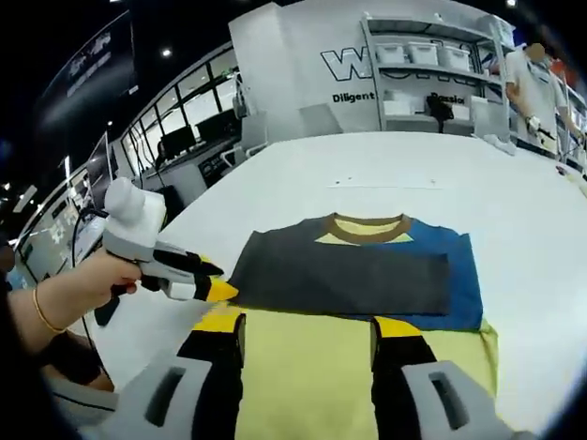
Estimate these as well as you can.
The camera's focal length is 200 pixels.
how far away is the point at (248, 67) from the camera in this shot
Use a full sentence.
The picture puts the point at (248, 67) at a depth of 194.7 centimetres.

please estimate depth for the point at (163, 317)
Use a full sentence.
Measured from the camera, the point at (163, 317) is 23.9 centimetres away.

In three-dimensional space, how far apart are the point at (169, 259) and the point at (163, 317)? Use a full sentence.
The vector from the point at (169, 259) to the point at (163, 317) has a length of 10.9 centimetres.

